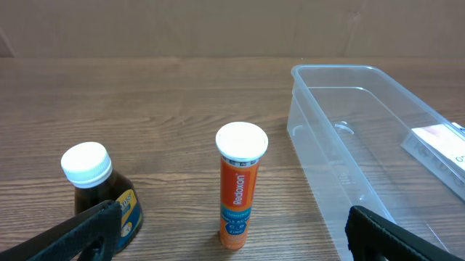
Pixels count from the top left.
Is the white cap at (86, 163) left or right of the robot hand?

Left

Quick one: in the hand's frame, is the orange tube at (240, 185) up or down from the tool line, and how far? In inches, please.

1.1 in down

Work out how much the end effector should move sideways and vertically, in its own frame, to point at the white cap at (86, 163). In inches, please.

4.0 in left, 0.8 in down

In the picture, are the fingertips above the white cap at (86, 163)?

No

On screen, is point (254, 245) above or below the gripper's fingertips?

Below

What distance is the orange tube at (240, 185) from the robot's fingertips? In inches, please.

About 2.4 in

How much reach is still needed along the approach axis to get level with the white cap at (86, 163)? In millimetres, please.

About 67 mm

